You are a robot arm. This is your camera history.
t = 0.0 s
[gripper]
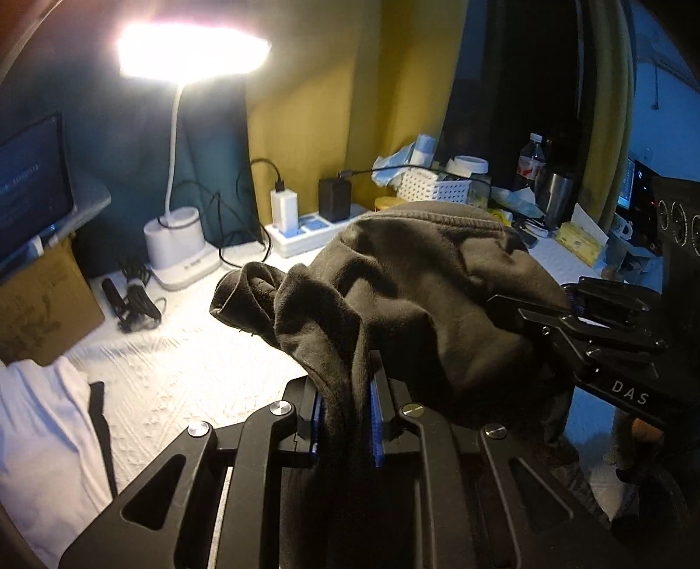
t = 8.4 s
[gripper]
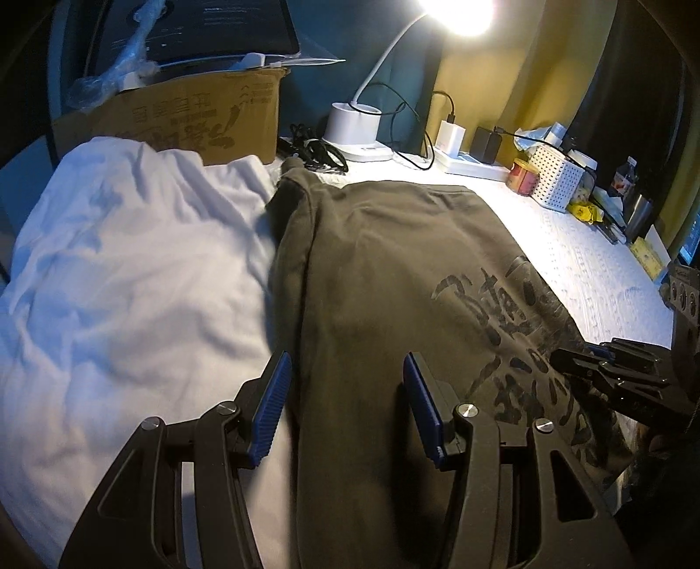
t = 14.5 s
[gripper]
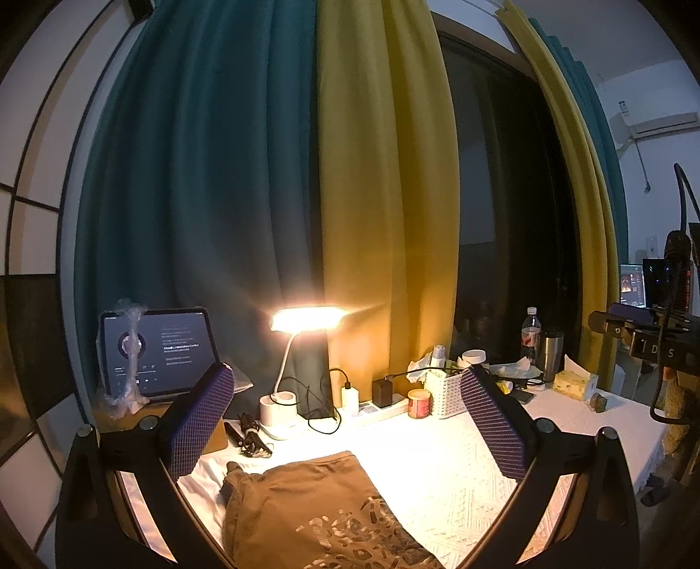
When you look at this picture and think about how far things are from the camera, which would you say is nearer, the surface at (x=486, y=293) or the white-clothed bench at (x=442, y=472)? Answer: The white-clothed bench at (x=442, y=472).
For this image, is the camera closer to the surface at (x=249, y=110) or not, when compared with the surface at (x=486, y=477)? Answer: No.
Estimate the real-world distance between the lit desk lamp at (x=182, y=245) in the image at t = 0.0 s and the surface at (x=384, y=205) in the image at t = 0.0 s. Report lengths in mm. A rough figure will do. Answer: 311 mm.
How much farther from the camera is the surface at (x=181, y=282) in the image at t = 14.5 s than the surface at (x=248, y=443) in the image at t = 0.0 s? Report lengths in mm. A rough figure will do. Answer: 430 mm.
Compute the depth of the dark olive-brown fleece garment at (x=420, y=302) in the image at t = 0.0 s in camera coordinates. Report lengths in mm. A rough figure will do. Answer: 145 mm.
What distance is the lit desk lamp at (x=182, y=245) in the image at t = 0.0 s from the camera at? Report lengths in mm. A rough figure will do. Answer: 323 mm.
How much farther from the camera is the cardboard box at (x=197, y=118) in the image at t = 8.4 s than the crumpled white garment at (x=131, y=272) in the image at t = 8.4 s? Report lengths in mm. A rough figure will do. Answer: 81 mm.
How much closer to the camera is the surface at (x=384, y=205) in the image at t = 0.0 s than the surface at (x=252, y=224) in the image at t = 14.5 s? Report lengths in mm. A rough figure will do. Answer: 83 mm.
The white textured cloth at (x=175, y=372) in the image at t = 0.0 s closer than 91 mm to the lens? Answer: No.
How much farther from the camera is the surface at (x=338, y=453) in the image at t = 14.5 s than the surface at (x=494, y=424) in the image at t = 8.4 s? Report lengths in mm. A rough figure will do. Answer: 364 mm.
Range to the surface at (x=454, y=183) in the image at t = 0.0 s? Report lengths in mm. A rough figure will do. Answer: 374 mm.
